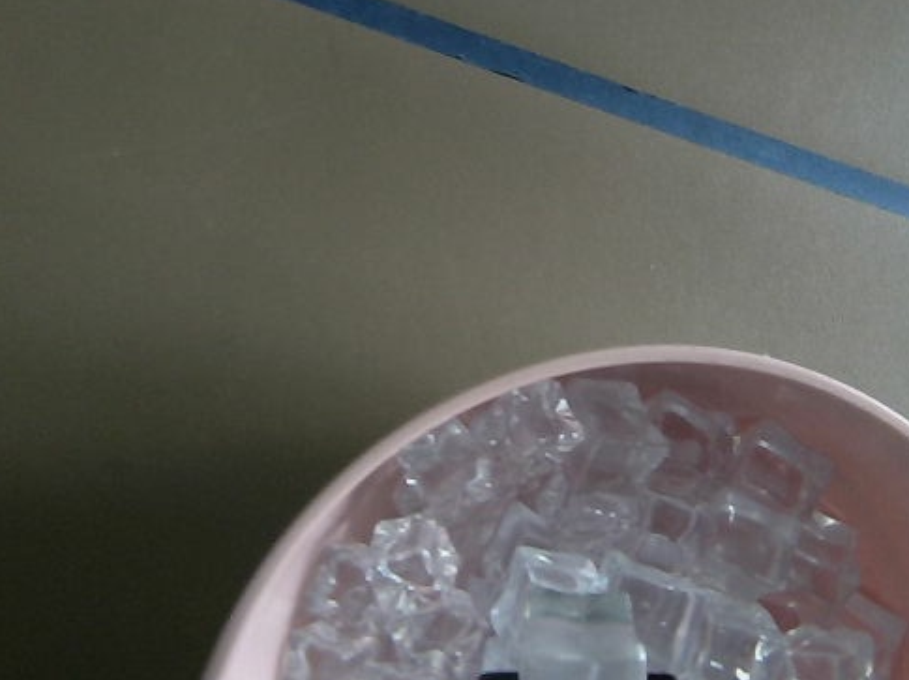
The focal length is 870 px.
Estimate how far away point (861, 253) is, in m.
0.293
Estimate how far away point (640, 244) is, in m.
0.283
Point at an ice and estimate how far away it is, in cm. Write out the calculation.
Pixel: (782, 473)
Edges: (739, 446), (821, 492)
Size in the image = √((821 − 739)² + (492 − 446)²) = 94 px
Physical size ≈ 2.6 cm
Distance from the camera = focal length × physical size ÷ size in the image = 870 × 2.6 ÷ 94 = 24.1 cm
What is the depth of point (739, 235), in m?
0.288
